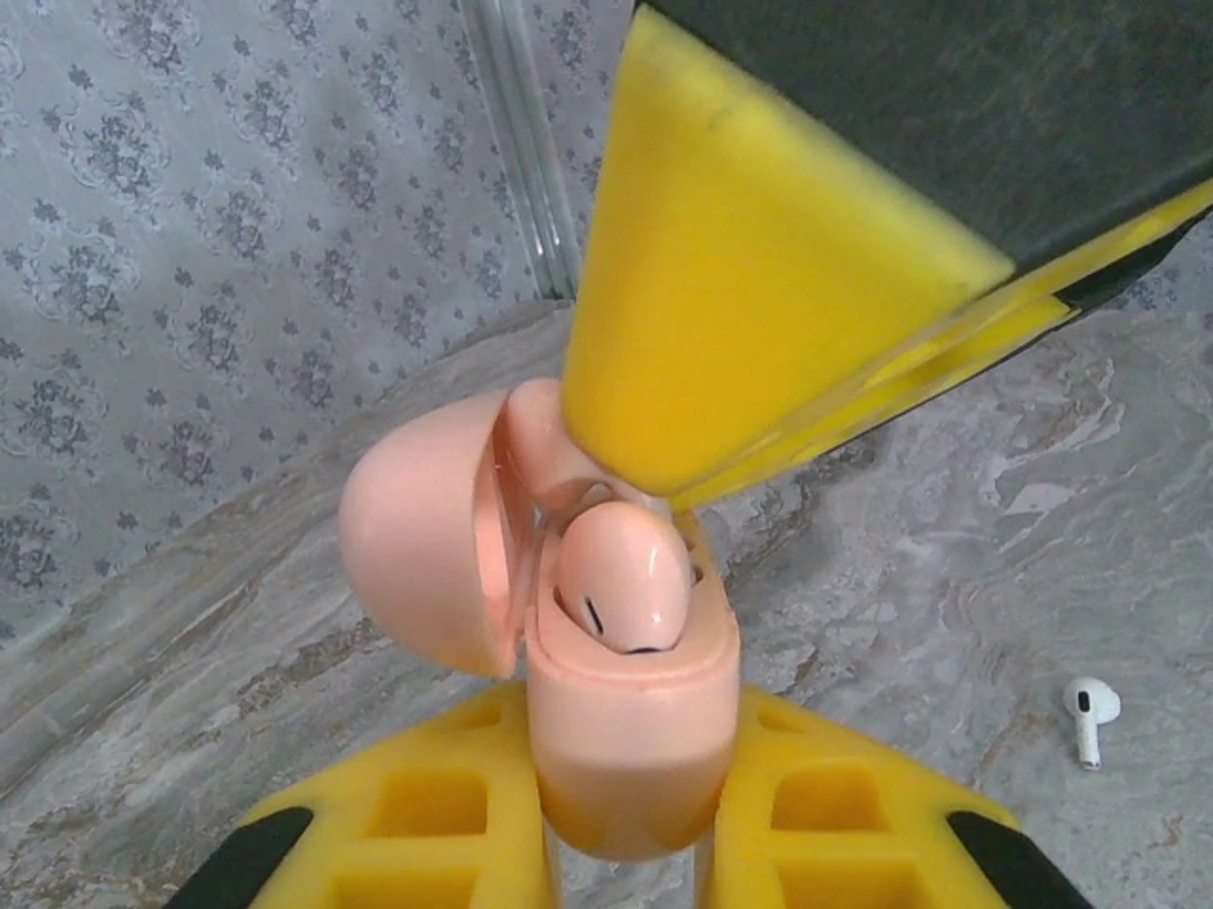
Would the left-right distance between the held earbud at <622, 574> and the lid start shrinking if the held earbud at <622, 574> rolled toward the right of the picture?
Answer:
no
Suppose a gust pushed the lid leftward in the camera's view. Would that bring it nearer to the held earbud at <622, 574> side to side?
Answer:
no
